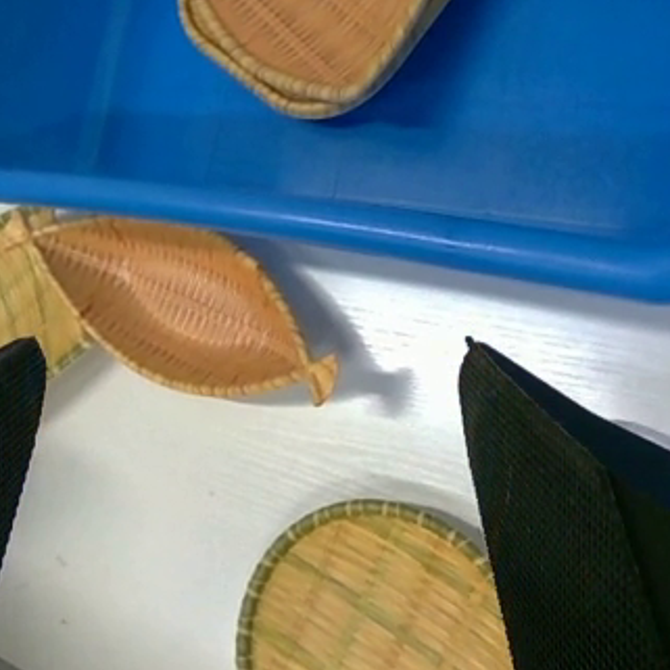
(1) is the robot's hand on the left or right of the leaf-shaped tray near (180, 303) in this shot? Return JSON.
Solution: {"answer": "right"}
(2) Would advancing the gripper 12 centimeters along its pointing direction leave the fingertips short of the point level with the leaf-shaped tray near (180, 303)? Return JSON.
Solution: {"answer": true}
